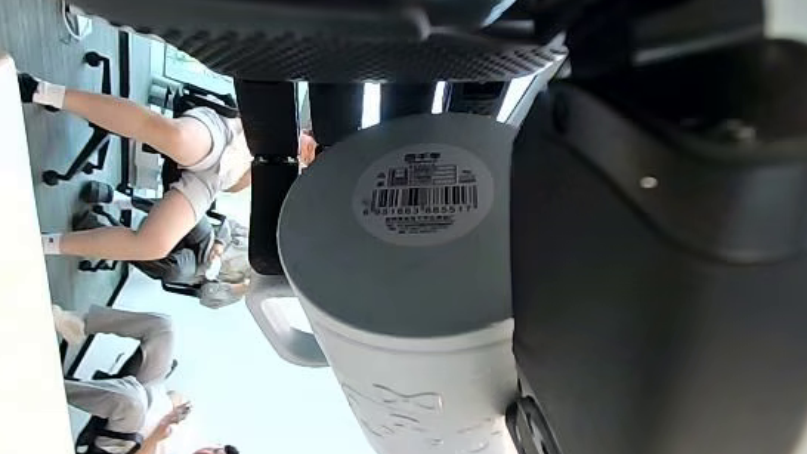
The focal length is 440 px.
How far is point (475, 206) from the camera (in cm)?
8.5
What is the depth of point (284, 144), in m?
0.131
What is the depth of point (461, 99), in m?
0.127
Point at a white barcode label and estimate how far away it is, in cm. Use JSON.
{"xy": [426, 195], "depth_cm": 8.9}
